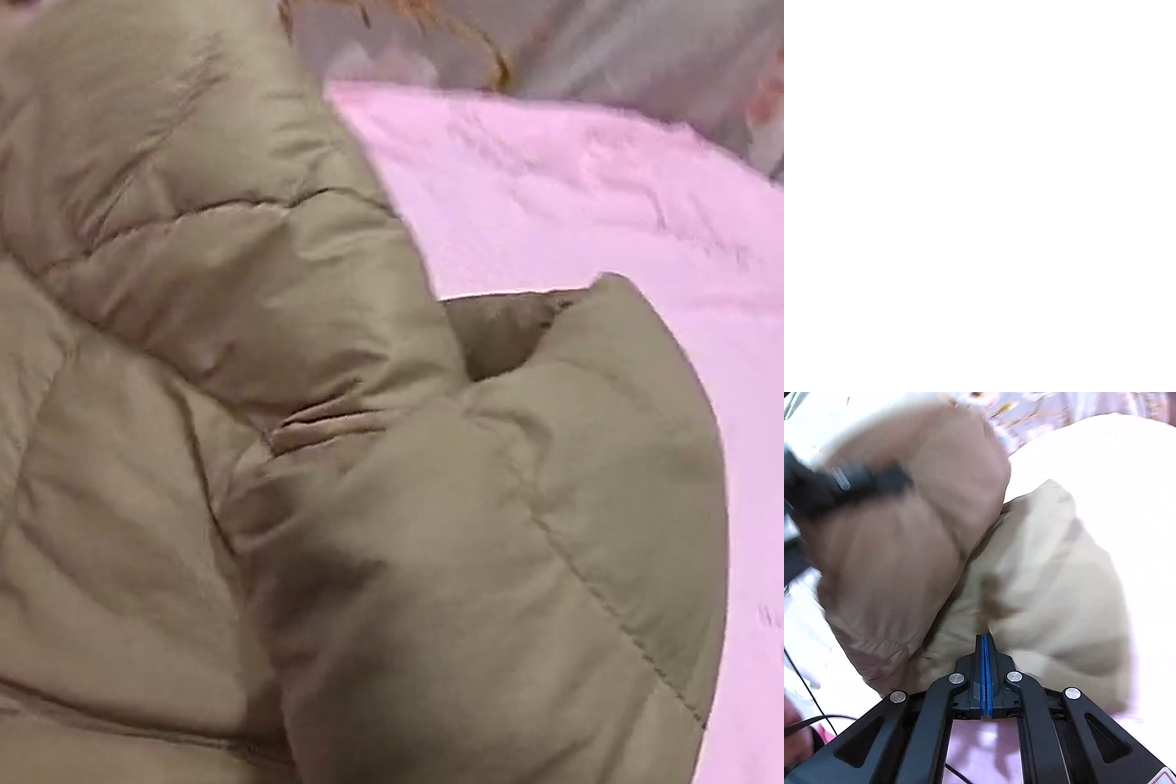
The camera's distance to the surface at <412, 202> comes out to 24.7 in.
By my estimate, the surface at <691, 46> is 27.0 in from the camera.
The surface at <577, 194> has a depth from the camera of 27.5 in.
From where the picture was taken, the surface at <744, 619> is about 13.2 in away.
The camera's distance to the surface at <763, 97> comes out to 28.8 in.
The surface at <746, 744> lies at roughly 10.9 in from the camera.
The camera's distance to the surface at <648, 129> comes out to 28.6 in.
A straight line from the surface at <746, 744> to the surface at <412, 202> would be 18.7 in long.
